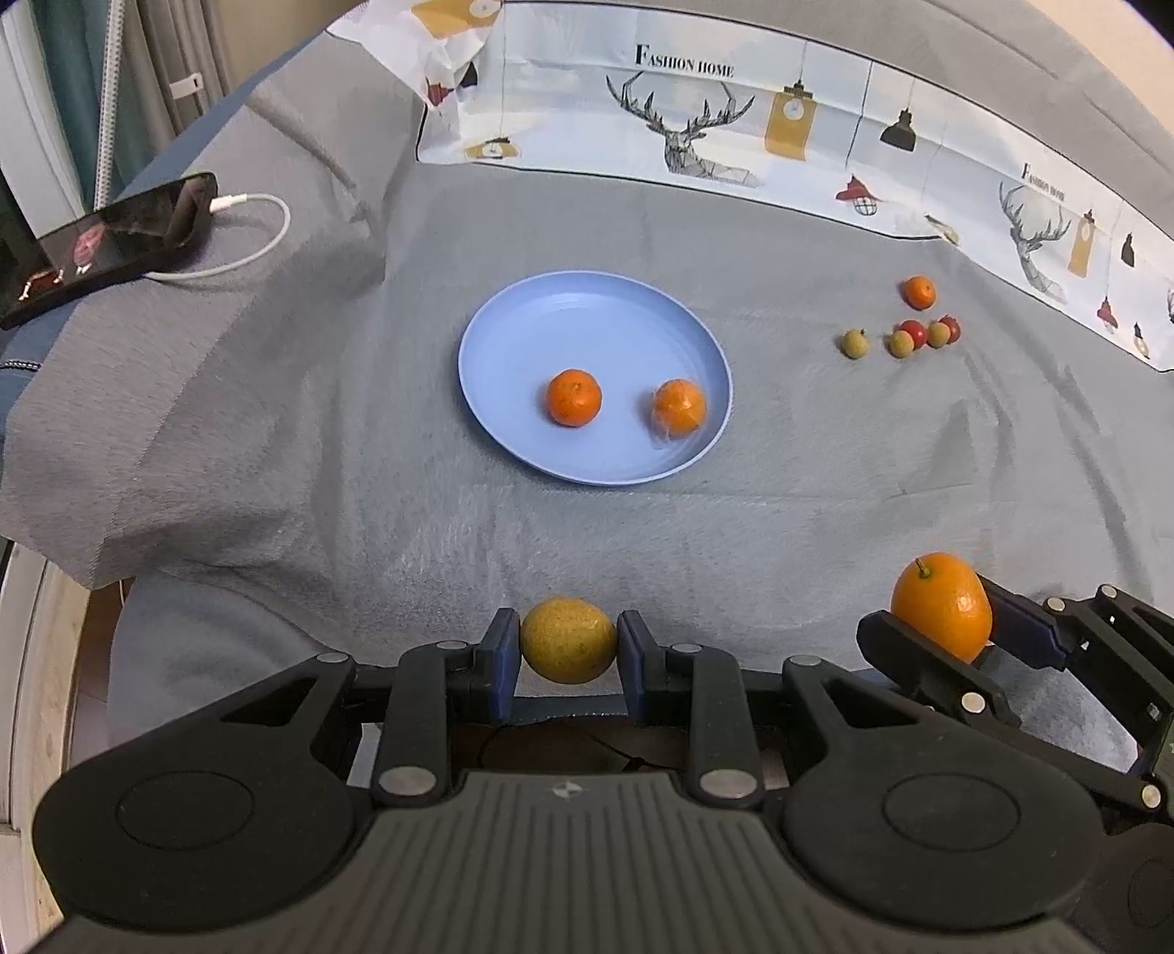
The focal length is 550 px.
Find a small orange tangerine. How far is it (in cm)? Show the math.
Location: (679, 402)
Endpoints: (679, 379), (679, 437)
Apparent size = 437 - 379 = 58 px
Actual size ≈ 4.0 cm
Distance from the camera = focal length * actual size / apparent size = 550 * 4.0 / 58 = 37.9 cm
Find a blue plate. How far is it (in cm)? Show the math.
Location: (609, 326)
Endpoints: (463, 334), (727, 422)
Apparent size = sqrt((727 - 463)^2 + (422 - 334)^2) = 278 px
Actual size ≈ 19.6 cm
Distance from the camera = focal length * actual size / apparent size = 550 * 19.6 / 278 = 38.8 cm
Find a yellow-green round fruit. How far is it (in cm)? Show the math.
Location: (569, 637)
Endpoints: (563, 683), (573, 598)
Apparent size = sqrt((573 - 563)^2 + (683 - 598)^2) = 86 px
Actual size ≈ 2.2 cm
Distance from the camera = focal length * actual size / apparent size = 550 * 2.2 / 86 = 14.1 cm
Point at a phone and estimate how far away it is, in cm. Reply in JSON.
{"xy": [156, 230], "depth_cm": 21.0}
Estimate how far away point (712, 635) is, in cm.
32.3
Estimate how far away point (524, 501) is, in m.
0.346
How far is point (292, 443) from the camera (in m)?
0.287
